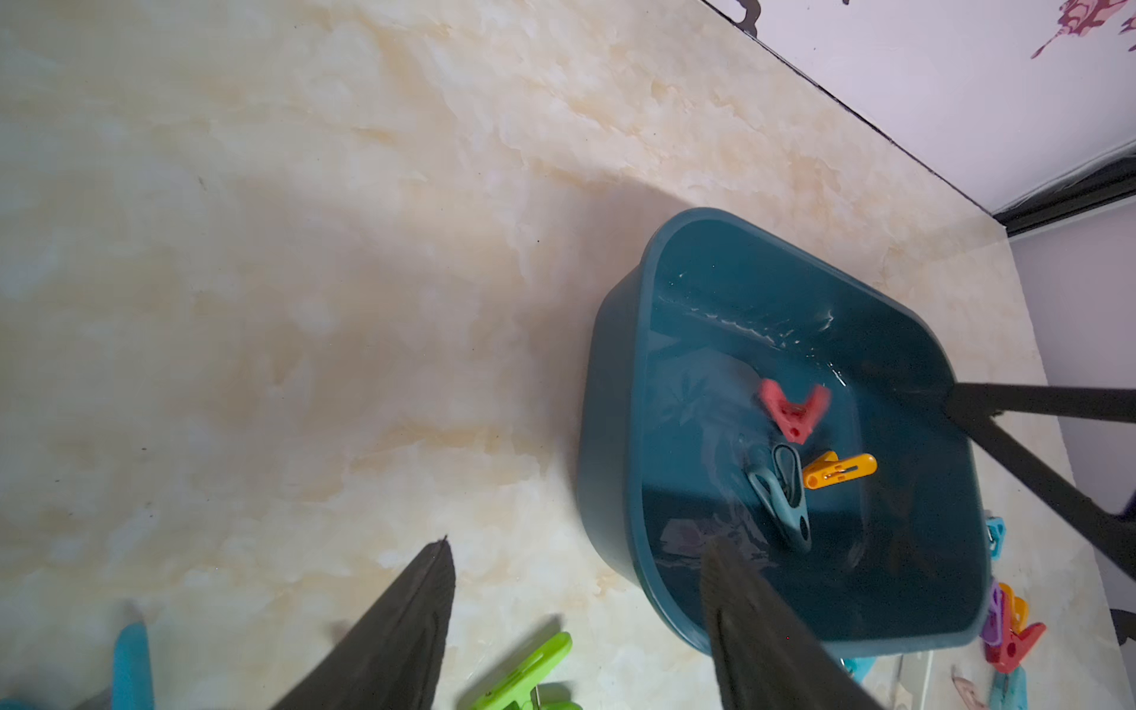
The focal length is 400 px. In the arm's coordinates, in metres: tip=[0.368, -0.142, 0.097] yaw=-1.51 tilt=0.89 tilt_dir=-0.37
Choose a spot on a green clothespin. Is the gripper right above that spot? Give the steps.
Green clothespin: at (538, 664)
Where the gripper would land: (481, 531)
Gap right in the picture ≈ 0.023 m
Gap up in the picture ≈ -0.045 m
Picture right, in the arm's axes = (cos(yaw), sin(yaw)) = (cos(-1.51), sin(-1.51)) = (0.061, -0.998)
Picture up, in the arm's axes = (-sin(yaw), cos(yaw)) = (0.998, 0.061)
Move = gap right * picture right + gap up * picture up = 0.023 * (0.061, -0.998) + (-0.045) * (0.998, 0.061) = (-0.044, -0.026) m
New position = tip + move = (0.368, -0.142) + (-0.044, -0.026) = (0.324, -0.168) m
Distance to move = sqrt((-0.044)^2 + (-0.026)^2) = 0.051 m
Lined up (within 0.02 m)? 0.051 >= 0.02, so no
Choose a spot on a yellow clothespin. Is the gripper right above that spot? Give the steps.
Yellow clothespin: at (826, 471)
Where the gripper would land: (481, 531)
Gap right in the picture ≈ 0.210 m
Gap up in the picture ≈ 0.021 m
Picture right, in the arm's axes = (cos(yaw), sin(yaw)) = (cos(-1.51), sin(-1.51)) = (0.061, -0.998)
Picture up, in the arm's axes = (-sin(yaw), cos(yaw)) = (0.998, 0.061)
Move = gap right * picture right + gap up * picture up = 0.210 * (0.061, -0.998) + 0.021 * (0.998, 0.061) = (0.034, -0.208) m
New position = tip + move = (0.368, -0.142) + (0.034, -0.208) = (0.402, -0.350) m
Distance to move = sqrt(0.034^2 + (-0.208)^2) = 0.211 m
Lined up (within 0.02 m)? 0.211 >= 0.02, so no
